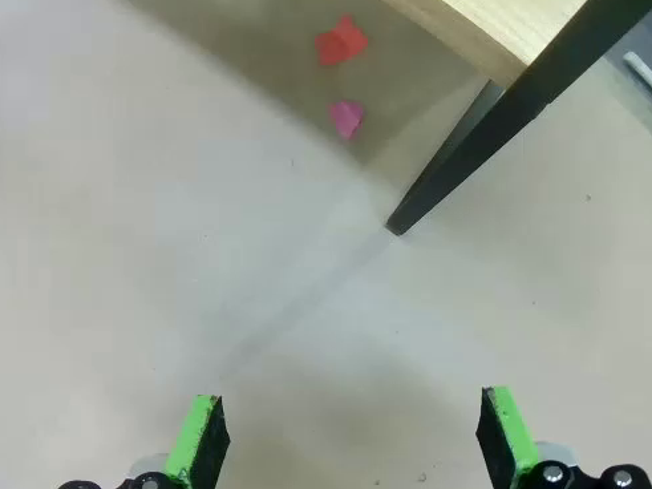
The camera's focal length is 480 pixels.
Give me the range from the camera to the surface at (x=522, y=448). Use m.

0.102 m.

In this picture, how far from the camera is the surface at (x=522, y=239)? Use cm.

27.7 cm.

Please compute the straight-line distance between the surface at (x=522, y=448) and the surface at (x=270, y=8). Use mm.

289 mm.

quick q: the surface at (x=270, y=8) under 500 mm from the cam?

Yes.

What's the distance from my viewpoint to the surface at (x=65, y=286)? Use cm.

24.1 cm.

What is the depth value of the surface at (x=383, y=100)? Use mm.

284 mm.

